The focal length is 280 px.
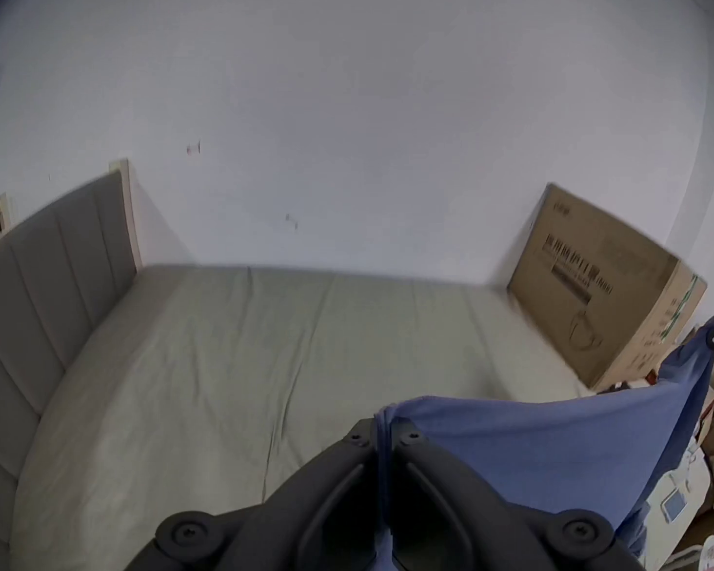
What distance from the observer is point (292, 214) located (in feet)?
2.840

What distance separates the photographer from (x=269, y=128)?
28.13 inches

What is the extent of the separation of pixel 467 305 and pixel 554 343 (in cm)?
35.9

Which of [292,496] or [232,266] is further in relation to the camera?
[232,266]

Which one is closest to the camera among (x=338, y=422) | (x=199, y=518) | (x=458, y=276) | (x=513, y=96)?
(x=199, y=518)

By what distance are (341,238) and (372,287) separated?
0.645 feet

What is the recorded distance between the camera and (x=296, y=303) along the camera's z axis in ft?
2.558

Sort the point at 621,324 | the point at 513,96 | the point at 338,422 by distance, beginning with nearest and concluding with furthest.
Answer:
the point at 338,422 < the point at 621,324 < the point at 513,96

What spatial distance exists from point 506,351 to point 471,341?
120 mm

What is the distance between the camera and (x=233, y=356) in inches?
22.64

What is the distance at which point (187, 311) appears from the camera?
0.676m

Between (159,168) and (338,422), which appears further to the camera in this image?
(159,168)

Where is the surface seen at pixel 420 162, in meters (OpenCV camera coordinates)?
(0.193, -0.397, 0.818)

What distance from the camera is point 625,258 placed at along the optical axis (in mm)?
550

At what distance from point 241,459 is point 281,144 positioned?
2.608ft

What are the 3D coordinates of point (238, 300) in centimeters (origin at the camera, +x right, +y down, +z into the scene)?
(-33.8, 3.7, 75.1)

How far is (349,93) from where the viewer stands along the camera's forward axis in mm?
685

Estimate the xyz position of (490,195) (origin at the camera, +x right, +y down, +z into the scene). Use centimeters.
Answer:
(47.3, -33.5, 89.5)

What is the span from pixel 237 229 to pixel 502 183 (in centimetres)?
93.1

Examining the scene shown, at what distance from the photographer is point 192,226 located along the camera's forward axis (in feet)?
2.726

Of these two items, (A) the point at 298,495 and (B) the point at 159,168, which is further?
(B) the point at 159,168

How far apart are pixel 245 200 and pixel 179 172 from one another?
249mm

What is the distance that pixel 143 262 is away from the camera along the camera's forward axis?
2.787 ft
